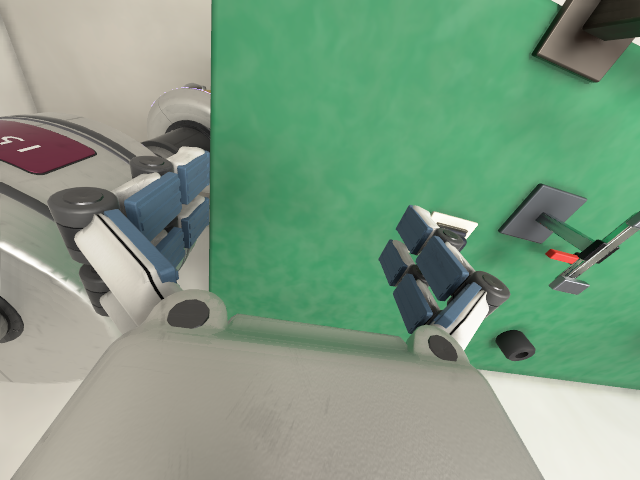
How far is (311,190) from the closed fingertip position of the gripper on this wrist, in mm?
279

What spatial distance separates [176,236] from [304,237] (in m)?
0.372

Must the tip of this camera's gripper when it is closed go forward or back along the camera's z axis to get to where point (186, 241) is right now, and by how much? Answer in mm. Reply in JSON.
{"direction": "back", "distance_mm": 24}

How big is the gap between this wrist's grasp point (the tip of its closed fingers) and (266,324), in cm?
10.0

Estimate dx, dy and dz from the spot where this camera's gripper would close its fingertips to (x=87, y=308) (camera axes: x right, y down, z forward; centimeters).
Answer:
(-24.7, 9.2, 10.3)

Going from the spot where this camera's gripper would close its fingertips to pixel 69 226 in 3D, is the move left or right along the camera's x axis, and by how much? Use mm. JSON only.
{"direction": "left", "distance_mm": 63}

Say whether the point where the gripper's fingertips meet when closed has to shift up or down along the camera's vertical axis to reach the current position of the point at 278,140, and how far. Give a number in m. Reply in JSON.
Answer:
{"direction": "up", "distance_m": 0.142}

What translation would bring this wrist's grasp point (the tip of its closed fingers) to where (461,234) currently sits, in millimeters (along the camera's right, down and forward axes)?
(288, 6, 306)

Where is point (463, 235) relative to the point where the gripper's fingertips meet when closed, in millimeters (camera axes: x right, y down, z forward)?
(293, 8, 307)

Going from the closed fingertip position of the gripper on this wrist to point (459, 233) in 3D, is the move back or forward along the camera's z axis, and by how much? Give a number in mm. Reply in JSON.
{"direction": "forward", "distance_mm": 305}

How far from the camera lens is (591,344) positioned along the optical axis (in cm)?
76.3

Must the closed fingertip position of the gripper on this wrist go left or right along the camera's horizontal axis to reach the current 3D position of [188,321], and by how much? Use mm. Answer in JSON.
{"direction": "left", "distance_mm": 19}

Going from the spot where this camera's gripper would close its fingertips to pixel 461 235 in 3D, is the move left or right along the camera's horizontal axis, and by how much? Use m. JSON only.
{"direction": "right", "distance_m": 0.286}

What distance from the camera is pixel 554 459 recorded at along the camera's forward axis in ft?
2.195

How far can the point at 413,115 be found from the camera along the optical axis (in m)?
0.349

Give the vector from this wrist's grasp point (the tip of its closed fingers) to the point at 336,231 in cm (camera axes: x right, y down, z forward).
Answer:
(4.2, -0.1, 32.3)

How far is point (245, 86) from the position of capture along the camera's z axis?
322 mm

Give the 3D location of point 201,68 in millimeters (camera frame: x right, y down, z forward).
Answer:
(-508, -736, 983)
